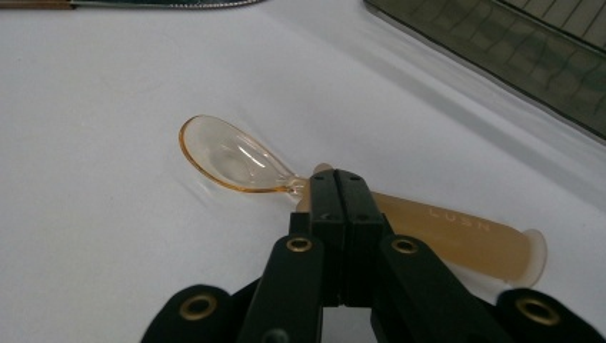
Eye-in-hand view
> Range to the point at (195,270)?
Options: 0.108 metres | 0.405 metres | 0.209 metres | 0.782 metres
0.108 metres
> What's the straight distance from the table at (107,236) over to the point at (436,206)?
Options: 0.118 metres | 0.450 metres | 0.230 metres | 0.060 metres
0.118 metres
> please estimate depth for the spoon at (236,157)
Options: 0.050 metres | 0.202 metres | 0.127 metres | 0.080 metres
0.127 metres
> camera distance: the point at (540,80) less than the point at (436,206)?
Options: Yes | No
No
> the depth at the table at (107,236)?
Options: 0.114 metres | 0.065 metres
0.114 metres
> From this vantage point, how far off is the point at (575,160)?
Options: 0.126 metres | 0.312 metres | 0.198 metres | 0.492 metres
0.126 metres
